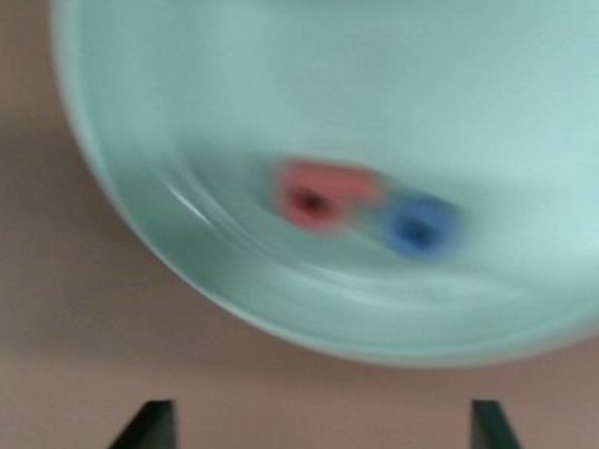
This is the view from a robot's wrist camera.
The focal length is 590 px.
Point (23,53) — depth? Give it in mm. 184 mm.
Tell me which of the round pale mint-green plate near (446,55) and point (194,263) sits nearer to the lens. The round pale mint-green plate near (446,55).
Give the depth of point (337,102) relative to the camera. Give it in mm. 179 mm.
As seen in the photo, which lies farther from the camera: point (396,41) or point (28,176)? Point (28,176).
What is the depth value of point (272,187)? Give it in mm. 200 mm.
